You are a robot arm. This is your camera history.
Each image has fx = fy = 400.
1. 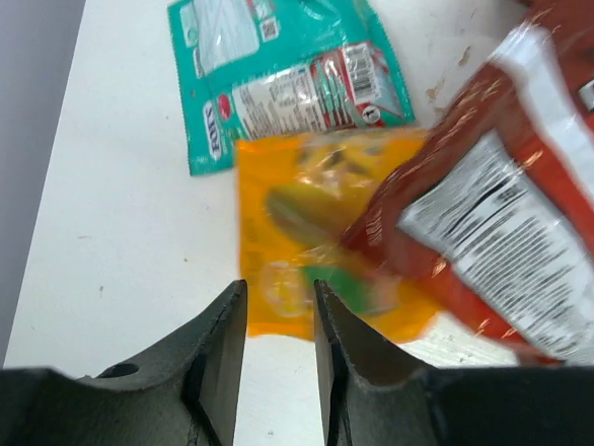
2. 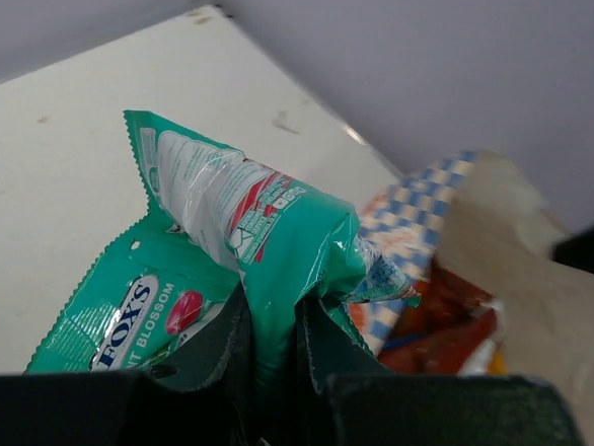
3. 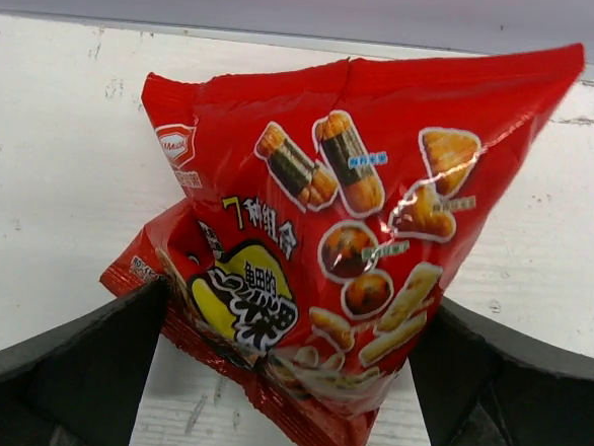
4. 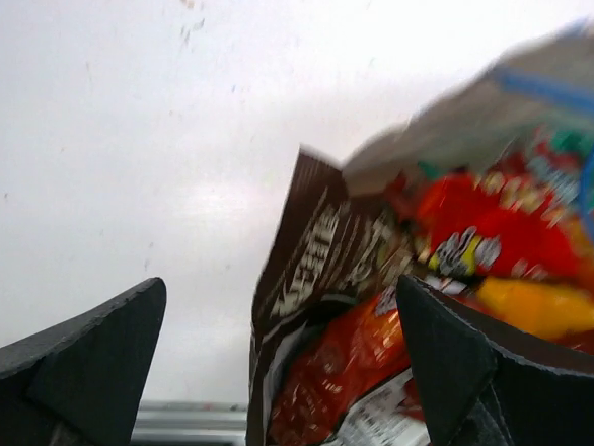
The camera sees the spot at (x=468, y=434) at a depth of 0.090 meters.
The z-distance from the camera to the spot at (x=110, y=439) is 0.105 meters.
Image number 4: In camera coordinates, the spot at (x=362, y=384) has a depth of 0.204 meters.
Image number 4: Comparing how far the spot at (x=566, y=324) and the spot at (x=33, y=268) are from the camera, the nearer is the spot at (x=566, y=324).
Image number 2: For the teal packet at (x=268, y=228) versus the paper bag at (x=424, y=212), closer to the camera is the teal packet.
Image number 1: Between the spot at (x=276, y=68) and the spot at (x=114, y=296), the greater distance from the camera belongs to the spot at (x=114, y=296).
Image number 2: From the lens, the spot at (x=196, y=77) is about 0.595 meters away.
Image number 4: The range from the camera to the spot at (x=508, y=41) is 0.414 meters.
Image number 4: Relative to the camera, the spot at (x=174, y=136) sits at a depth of 0.447 meters.
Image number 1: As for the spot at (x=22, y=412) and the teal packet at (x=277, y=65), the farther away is the teal packet at (x=277, y=65).
